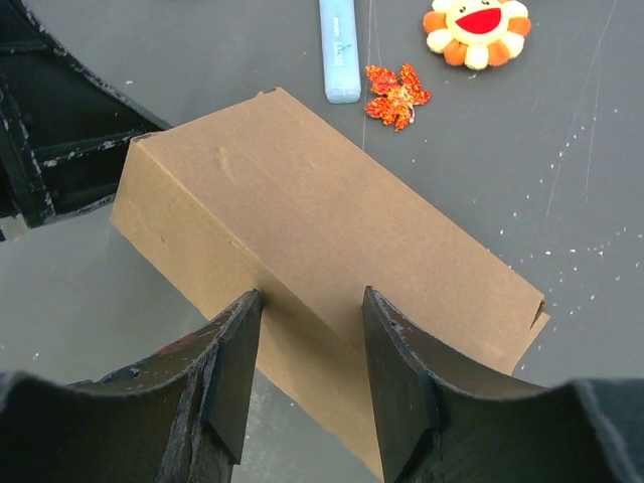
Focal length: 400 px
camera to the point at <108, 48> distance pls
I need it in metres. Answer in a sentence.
Relative to the camera, the point at <108, 48> sits at a depth of 0.275 m.
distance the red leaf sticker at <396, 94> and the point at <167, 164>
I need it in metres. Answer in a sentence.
The estimated distance from the point at <167, 164> to the red leaf sticker at <396, 94> is 0.167 m.
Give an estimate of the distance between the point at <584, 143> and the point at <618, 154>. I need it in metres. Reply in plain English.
Straight-line distance, the point at <584, 143> to the point at <618, 154>: 0.023 m.
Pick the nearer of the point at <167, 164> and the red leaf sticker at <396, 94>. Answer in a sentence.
Looking at the point at <167, 164> and the red leaf sticker at <396, 94>, the camera sits closer to the point at <167, 164>.
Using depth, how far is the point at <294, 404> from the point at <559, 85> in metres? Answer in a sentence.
Measured in 3D, the distance from the point at <294, 404> to the point at <559, 85> is 0.273 m.
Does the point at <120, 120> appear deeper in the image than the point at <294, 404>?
no
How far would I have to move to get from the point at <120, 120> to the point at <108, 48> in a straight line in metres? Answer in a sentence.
The straight-line distance between the point at <120, 120> and the point at <108, 48> is 0.150 m.
